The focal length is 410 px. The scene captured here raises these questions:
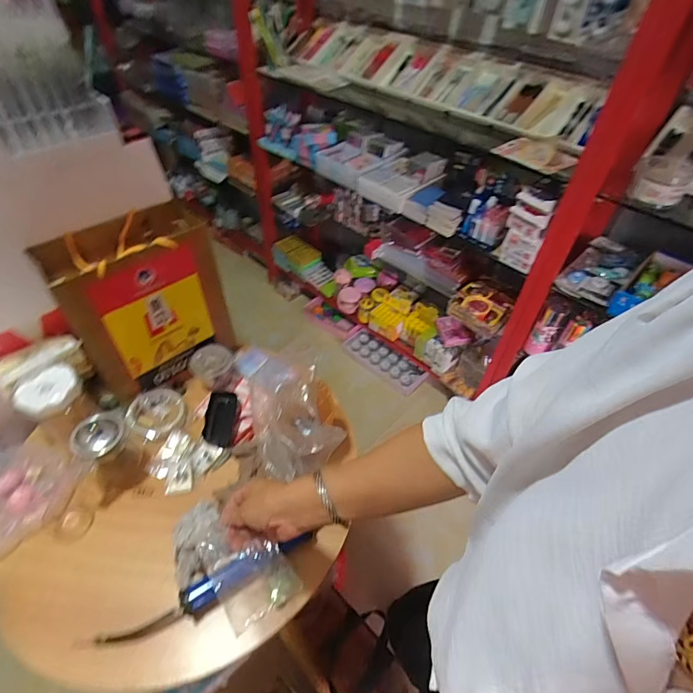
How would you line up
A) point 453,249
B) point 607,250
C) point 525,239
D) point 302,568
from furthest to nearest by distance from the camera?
point 453,249 → point 607,250 → point 525,239 → point 302,568

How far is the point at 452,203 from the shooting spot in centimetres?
114.0

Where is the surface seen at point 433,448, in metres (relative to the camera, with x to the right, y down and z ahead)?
(0.082, 0.096, 0.388)

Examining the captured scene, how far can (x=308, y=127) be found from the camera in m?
1.374

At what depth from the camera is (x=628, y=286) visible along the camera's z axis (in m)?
1.021

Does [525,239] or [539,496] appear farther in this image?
[525,239]

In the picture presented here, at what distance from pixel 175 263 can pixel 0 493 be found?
17.53 inches

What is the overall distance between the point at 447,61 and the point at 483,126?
269 mm

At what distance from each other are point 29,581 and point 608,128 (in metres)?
1.277

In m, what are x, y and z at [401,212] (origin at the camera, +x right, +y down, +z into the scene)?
(0.171, -0.418, 1.289)

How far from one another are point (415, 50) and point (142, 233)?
1010 millimetres

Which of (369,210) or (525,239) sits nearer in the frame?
(525,239)

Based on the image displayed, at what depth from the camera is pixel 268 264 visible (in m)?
2.108

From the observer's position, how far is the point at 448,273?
1335 millimetres

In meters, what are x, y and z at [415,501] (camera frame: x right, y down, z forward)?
(0.069, 0.154, 0.413)

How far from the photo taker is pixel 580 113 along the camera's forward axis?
3.446 ft

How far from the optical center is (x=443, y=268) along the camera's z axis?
1.340 meters

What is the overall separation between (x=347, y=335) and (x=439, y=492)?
4.400ft

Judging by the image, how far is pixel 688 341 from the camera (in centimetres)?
20.3

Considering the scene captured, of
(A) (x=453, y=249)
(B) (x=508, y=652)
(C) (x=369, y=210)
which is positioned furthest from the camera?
(C) (x=369, y=210)

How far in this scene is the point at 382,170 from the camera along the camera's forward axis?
1386 mm

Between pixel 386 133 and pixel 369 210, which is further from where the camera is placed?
pixel 369 210

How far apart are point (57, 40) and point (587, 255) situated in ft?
3.840
